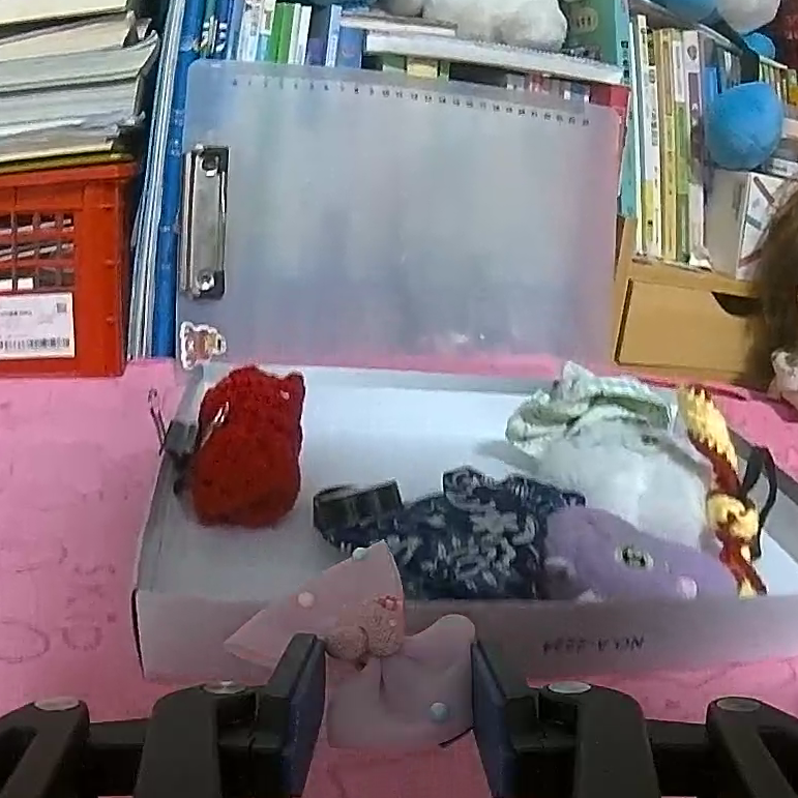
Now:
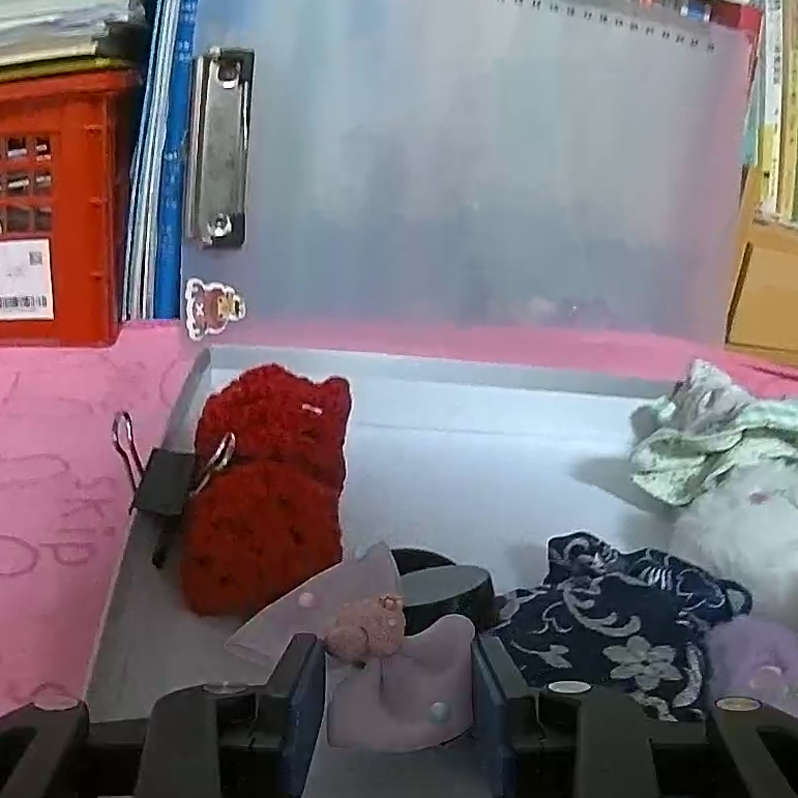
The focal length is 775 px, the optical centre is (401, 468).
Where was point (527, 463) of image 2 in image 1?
[438, 441]
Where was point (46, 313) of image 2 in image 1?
[68, 352]
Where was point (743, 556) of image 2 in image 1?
[584, 477]
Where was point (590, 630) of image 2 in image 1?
[462, 509]
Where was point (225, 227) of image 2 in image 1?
[209, 282]
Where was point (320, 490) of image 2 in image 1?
[286, 440]
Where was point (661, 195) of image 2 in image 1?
[551, 245]
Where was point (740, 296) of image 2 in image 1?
[626, 324]
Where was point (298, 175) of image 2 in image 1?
[264, 242]
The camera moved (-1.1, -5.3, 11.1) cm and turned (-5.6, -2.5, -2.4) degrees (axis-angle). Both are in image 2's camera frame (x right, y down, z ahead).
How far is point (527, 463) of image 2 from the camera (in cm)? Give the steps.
Match in image 1: (438, 441)
Lens distortion: small
Without the rotation = (438, 441) rotated by (5.6, 2.5, 2.4) degrees = (475, 367)
Disparity in y = 367 - 463 = -96 px
Pixels from centre = 367 - 468 = -101 px
Depth = (focal length * move down - pixels from centre * move ahead) / disparity = (775 * (-5.3) - (-101) * 11.1) / (-96) = (-4107.5 - (-1121.1)) / (-96) = -2986.4 / (-96) = 31.1 cm
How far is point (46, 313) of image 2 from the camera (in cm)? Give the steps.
Match in image 1: (68, 352)
Lens distortion: too large to triangulate
Depth by eye ≈ 37.7 cm
